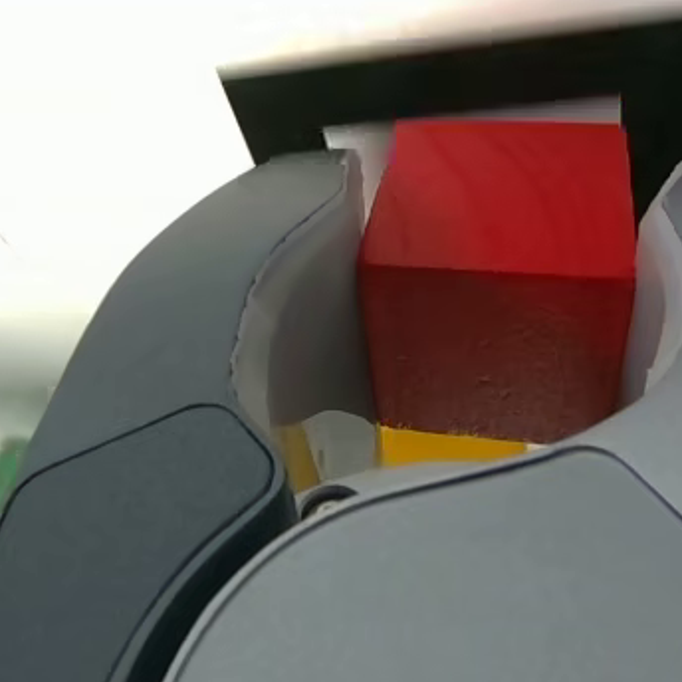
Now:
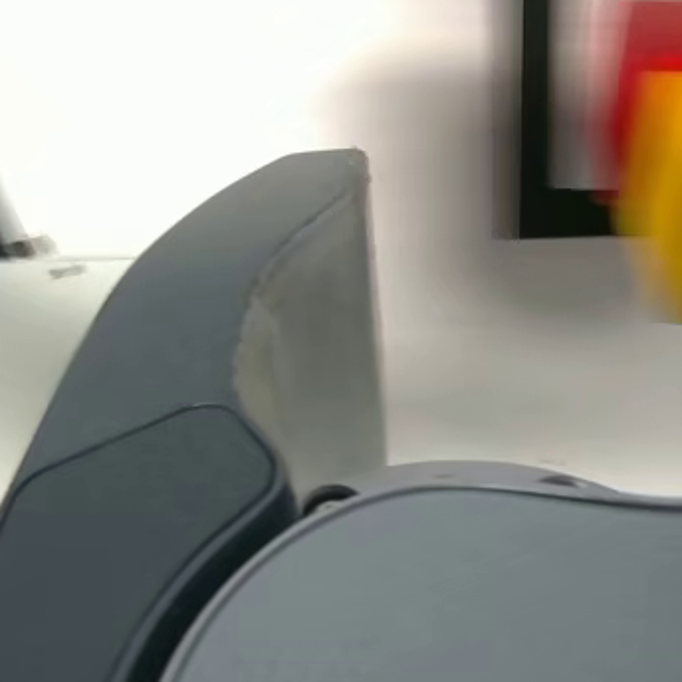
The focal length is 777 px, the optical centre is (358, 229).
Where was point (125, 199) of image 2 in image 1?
out of view
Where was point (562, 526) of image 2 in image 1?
on the gripper
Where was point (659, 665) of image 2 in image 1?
on the gripper
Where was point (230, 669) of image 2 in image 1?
on the gripper
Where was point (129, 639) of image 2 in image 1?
on the gripper
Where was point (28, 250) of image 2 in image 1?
out of view
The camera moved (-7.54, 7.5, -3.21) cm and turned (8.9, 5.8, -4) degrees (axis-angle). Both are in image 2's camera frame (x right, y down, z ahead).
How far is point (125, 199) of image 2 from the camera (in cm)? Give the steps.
Match in image 1: out of view, so can't triangulate
Depth ≈ 25.6 cm
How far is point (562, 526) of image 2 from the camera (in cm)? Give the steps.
Match in image 1: it moves with the camera, so can't triangulate
Depth ≈ 5.7 cm
